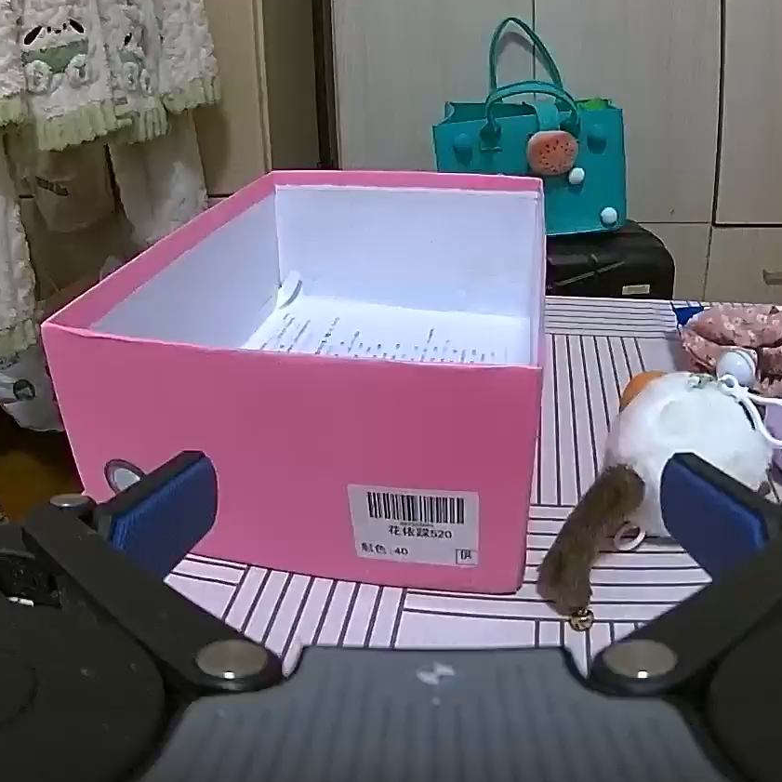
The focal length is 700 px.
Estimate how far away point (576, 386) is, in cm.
44.6
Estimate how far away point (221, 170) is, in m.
1.40
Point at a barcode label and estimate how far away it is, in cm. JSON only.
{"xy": [412, 526], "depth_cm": 26.3}
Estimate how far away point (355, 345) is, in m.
0.49
